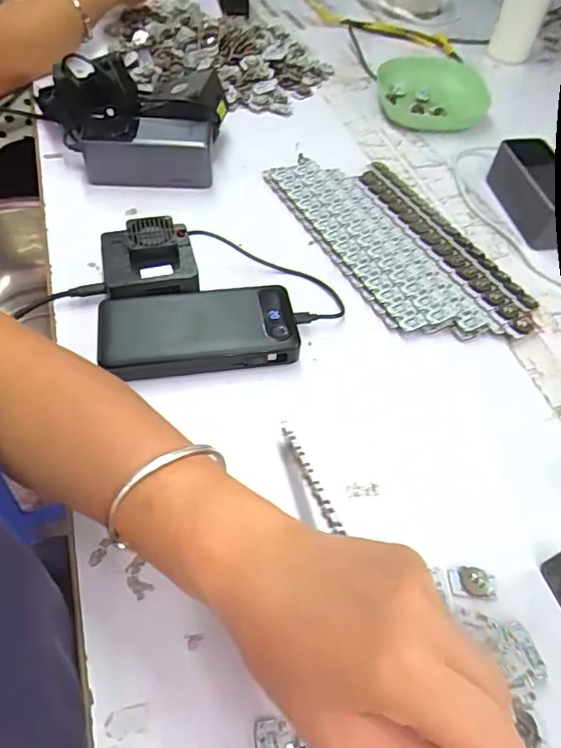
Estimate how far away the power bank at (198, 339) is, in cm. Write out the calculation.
Endpoints: (98, 342), (296, 325)
True size: about 16.3 cm
Size in the image = sqrt((296 - 98)^2 + (342 - 325)^2) = 199 px
Focal length: about 510 px
Depth = focal length * true size / size in the image = 510 * 16.3 / 199 = 41.8 cm
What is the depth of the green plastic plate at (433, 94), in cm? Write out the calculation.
Endpoints: (377, 95), (490, 95)
True size: about 16.0 cm
Size in the image = 490 - 377 = 113 px
Depth = focal length * true size / size in the image = 510 * 16.0 / 113 = 72.2 cm
